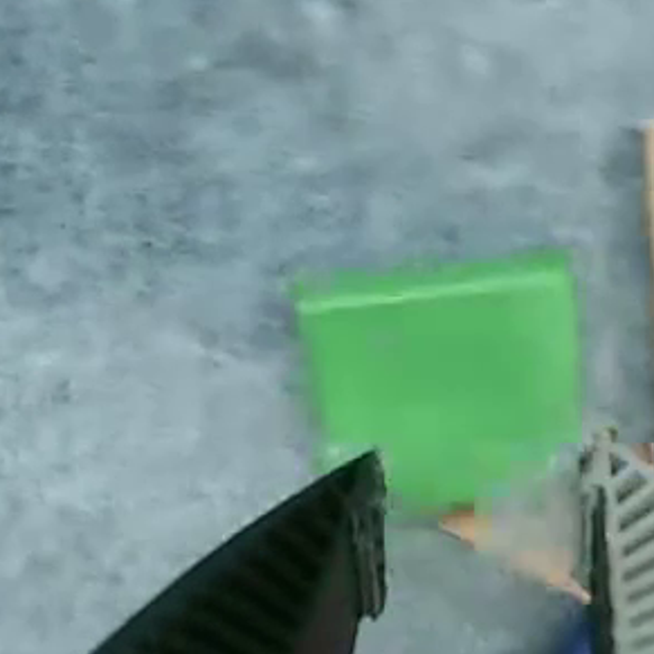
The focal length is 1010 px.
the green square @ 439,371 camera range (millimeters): 133
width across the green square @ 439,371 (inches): 1.5
